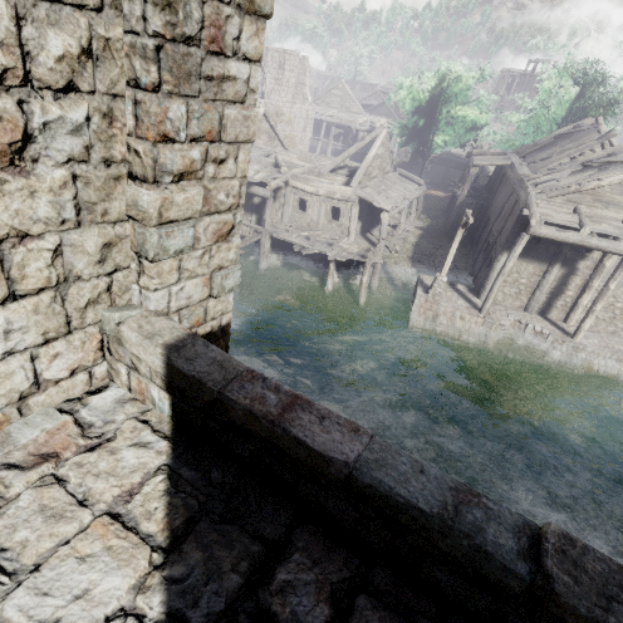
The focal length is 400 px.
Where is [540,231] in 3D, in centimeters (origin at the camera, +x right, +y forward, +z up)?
(1074, 2009, 367)

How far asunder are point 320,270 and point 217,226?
2297 centimetres

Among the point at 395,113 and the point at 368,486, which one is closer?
the point at 368,486

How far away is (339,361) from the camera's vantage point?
18.8 meters

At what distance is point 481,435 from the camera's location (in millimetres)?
15652

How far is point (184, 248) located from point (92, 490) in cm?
228

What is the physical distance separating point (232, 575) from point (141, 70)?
3658mm

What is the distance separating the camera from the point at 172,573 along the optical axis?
2.58 metres

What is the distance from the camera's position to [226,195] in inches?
164

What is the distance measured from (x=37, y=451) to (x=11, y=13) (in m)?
3.06

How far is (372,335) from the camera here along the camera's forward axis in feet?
70.4

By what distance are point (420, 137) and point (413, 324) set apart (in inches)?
1028

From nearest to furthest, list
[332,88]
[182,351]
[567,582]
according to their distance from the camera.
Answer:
[567,582], [182,351], [332,88]

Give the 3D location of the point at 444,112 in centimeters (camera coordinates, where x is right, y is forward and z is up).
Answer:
(1227, 4033, 1852)

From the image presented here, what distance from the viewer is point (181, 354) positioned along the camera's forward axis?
11.4ft

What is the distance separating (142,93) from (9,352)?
2.26 metres

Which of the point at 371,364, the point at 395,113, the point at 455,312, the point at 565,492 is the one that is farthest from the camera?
the point at 395,113

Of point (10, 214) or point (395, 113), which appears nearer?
point (10, 214)

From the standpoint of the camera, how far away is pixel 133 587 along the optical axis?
8.04 feet

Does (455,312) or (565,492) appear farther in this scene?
(455,312)

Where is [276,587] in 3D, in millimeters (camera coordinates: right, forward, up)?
(-245, 2653, -1929)

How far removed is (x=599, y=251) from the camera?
2189cm

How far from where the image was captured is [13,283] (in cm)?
291
